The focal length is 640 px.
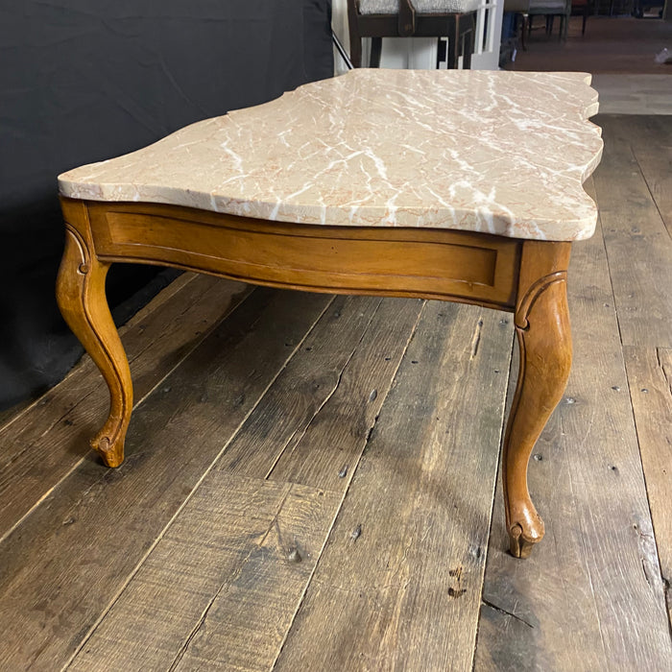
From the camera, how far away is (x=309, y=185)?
31.2 inches

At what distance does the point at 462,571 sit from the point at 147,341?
2.83ft

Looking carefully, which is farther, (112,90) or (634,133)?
(634,133)

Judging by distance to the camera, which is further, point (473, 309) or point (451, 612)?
point (473, 309)

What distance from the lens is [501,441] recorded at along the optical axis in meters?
1.07

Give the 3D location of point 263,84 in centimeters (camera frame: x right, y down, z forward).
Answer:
(-24, -82, 209)

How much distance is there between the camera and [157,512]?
0.95 meters

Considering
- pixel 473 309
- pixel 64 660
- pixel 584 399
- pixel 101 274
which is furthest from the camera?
pixel 473 309

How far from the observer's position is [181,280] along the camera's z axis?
171 cm

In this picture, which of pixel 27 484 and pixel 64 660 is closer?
pixel 64 660

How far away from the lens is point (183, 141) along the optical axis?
1016 millimetres

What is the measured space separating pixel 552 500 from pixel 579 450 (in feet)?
0.44

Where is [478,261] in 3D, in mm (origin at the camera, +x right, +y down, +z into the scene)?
(163, -85, 736)

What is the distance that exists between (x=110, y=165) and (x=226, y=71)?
107 centimetres

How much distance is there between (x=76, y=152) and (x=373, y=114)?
607 millimetres

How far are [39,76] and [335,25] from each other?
1.97 meters

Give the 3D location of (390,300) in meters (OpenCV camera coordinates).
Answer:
(0.13, -0.09, 1.58)

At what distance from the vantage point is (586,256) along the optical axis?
1.77 m

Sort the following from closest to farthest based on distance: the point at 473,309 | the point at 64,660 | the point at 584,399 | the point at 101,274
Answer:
the point at 64,660 < the point at 101,274 < the point at 584,399 < the point at 473,309

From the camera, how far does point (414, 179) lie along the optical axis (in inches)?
31.6

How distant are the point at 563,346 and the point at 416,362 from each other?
588 mm

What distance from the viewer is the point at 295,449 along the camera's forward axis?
42.2 inches

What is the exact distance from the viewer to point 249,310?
1.53m
